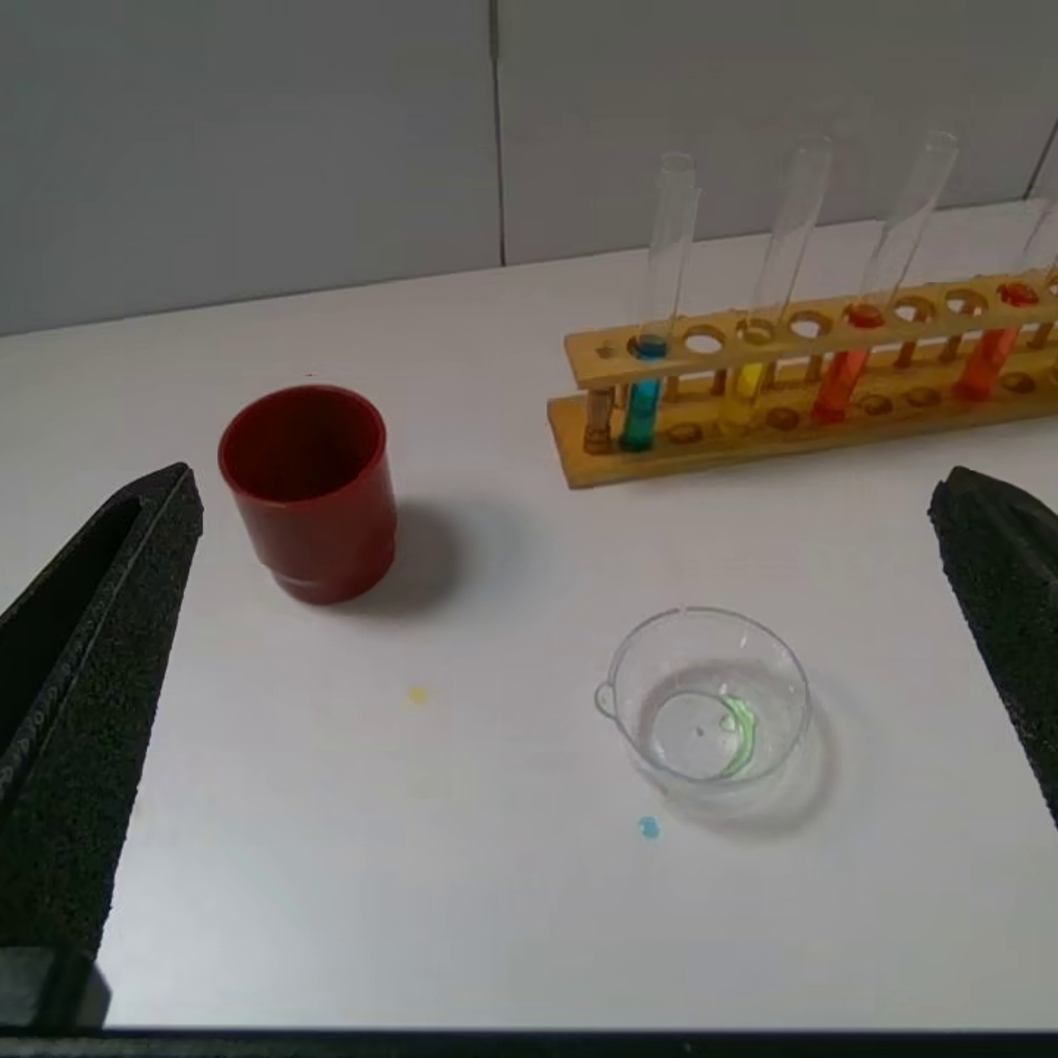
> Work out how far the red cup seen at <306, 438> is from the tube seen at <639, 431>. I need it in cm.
18.5 cm
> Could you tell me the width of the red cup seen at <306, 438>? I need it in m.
0.072 m
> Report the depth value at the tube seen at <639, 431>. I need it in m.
0.537 m
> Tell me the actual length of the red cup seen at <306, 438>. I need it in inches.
4.4 in
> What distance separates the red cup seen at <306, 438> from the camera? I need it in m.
0.502 m
